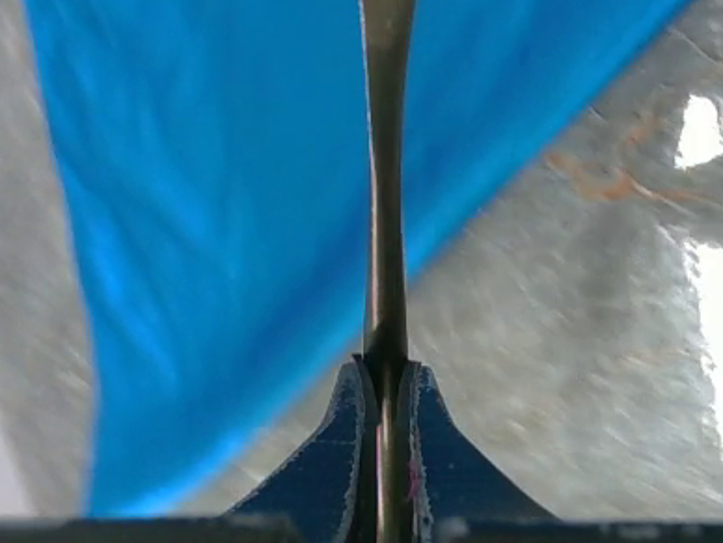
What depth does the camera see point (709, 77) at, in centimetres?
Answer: 17.3 centimetres.
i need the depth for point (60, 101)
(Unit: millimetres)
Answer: 350 millimetres.
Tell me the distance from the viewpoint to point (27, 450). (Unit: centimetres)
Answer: 51.9 centimetres.
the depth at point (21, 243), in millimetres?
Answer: 429 millimetres.
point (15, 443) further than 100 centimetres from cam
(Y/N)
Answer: N.
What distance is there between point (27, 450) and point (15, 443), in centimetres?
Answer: 1.6 centimetres.
